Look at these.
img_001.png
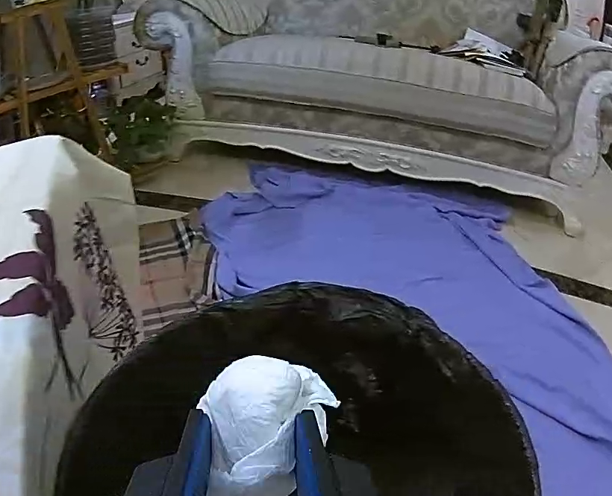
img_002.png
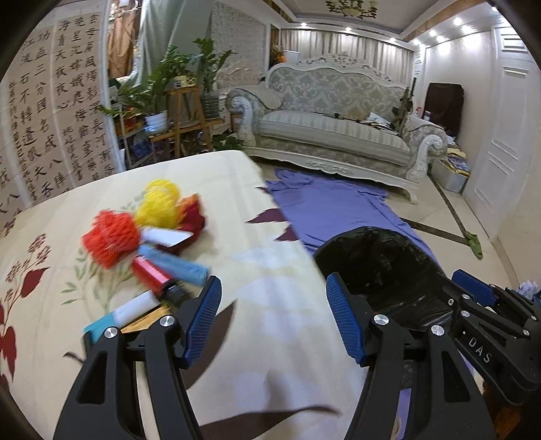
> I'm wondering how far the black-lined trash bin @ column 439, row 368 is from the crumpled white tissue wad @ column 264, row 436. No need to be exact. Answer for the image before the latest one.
Measured in 3D, the distance from the crumpled white tissue wad @ column 264, row 436 to the black-lined trash bin @ column 439, row 368 is 0.2 m.
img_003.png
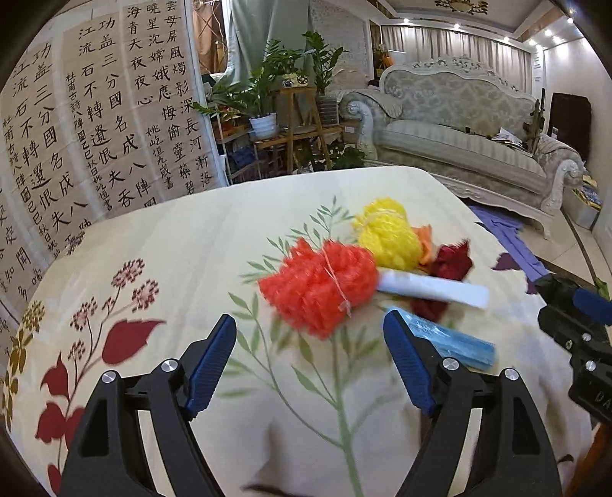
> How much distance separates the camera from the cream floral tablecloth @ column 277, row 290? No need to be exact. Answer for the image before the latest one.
The z-distance from the camera to the cream floral tablecloth @ column 277, row 290 is 0.2 m.
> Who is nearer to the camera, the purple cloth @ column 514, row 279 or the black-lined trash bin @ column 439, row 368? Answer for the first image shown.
For the purple cloth @ column 514, row 279 versus the black-lined trash bin @ column 439, row 368, closer to the camera is the black-lined trash bin.
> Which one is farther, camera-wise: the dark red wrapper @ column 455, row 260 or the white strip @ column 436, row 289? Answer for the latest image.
Between the dark red wrapper @ column 455, row 260 and the white strip @ column 436, row 289, the greater distance from the camera belongs to the dark red wrapper.
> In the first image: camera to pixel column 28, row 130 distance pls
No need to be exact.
The distance from the camera to pixel column 28, row 130 comes out to 1.2 m.
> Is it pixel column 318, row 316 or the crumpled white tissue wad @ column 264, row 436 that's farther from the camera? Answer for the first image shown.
As for pixel column 318, row 316 and the crumpled white tissue wad @ column 264, row 436, the farther away is pixel column 318, row 316.
